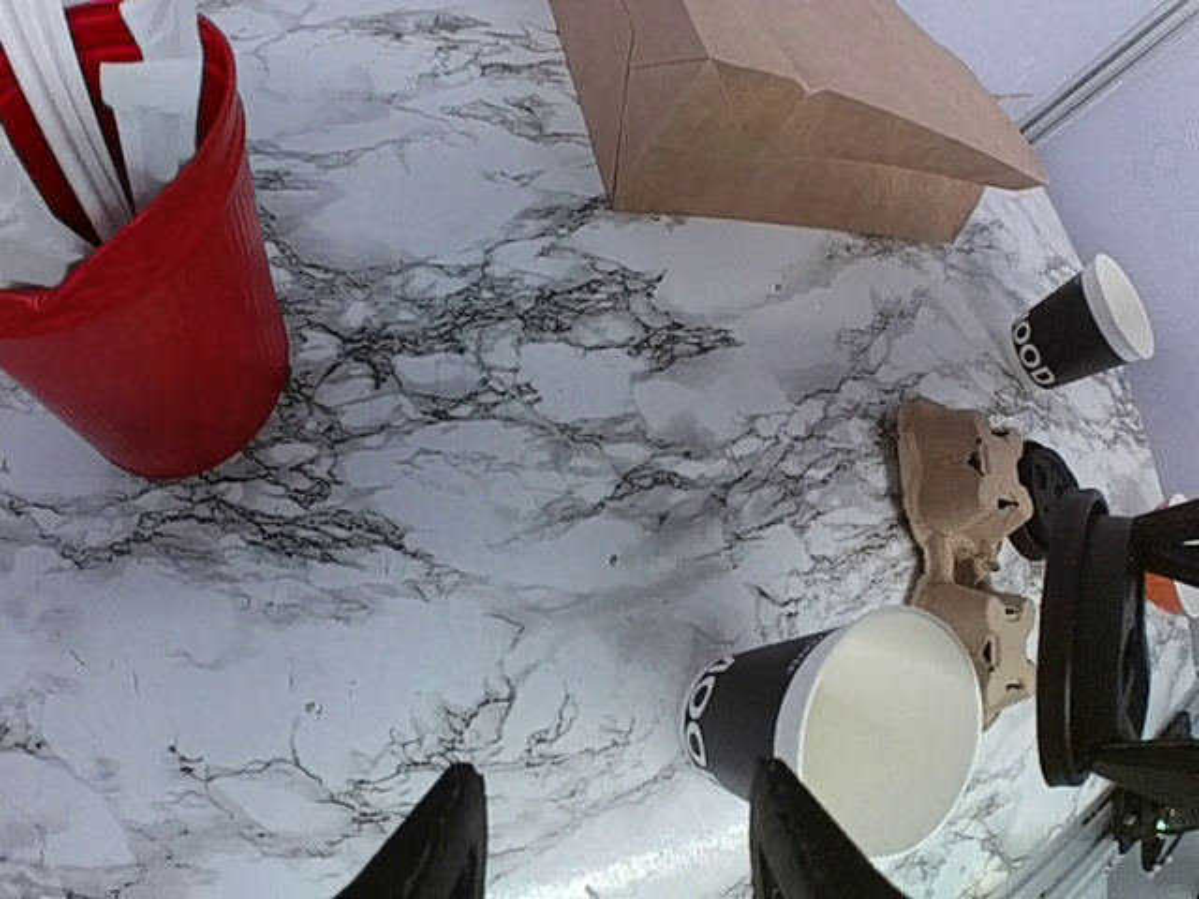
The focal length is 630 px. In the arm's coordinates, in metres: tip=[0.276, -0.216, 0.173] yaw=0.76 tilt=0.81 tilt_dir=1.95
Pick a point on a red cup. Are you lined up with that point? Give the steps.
Red cup: at (156, 351)
Going straight down, the gripper lands at: (473, 709)
Error right in the image ~ -0.110 m
Error up in the image ~ 0.096 m
Image right, in the arm's axes = (cos(yaw), sin(yaw)) = (cos(0.76), sin(0.76)) = (0.725, 0.689)
Image up, in the arm's axes = (-sin(yaw), cos(yaw)) = (-0.689, 0.725)
Move = error right * image right + error up * image up = -0.110 * (0.725, 0.689) + 0.096 * (-0.689, 0.725) = (-0.146, -0.006) m
New position = tip + move = (0.276, -0.216) + (-0.146, -0.006) = (0.130, -0.222) m
Distance to move = sqrt((-0.146)**2 + (-0.006)**2) = 0.146 m
Lined up (within 0.02 m)? 0.146 >= 0.02, so no
